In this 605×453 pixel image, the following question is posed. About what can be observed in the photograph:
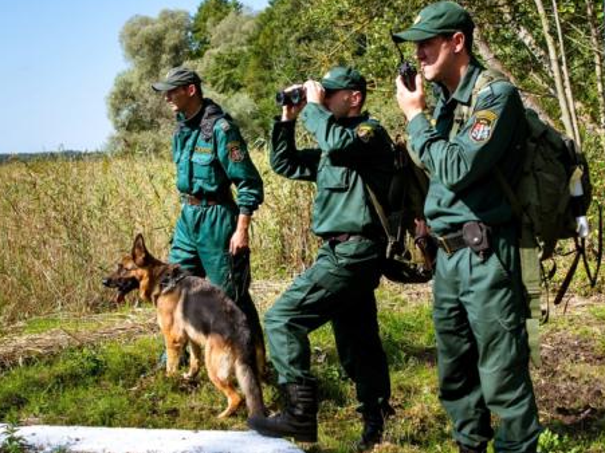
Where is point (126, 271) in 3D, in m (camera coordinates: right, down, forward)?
(-1.33, 0.34, 6.60)

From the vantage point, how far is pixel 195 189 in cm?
632

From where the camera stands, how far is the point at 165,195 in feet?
37.5

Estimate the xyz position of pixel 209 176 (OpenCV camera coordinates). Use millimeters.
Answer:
(-659, -357, 6242)

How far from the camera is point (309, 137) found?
12.2 metres

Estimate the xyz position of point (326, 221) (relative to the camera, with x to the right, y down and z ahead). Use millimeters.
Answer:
(138, -25, 4868)

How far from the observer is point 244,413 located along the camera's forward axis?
5.85 metres

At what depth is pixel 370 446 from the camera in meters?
4.92

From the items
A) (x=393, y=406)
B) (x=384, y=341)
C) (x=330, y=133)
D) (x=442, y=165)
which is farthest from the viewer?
(x=384, y=341)

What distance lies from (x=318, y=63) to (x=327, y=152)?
848 cm

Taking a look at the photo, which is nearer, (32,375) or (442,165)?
(442,165)

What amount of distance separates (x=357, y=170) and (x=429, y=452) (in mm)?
1613

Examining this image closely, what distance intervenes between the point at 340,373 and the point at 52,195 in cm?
478

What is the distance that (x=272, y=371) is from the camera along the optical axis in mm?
6628

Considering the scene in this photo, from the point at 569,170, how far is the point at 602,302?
5.30m

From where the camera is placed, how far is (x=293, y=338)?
15.6ft

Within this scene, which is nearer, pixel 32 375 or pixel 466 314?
pixel 466 314

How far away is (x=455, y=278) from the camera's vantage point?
152 inches

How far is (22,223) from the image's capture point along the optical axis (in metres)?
9.52

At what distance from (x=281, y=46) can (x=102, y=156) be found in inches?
977

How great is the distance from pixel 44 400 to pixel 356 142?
3119mm

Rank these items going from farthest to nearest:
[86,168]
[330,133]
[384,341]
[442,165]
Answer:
[86,168], [384,341], [330,133], [442,165]

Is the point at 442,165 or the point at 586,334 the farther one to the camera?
the point at 586,334
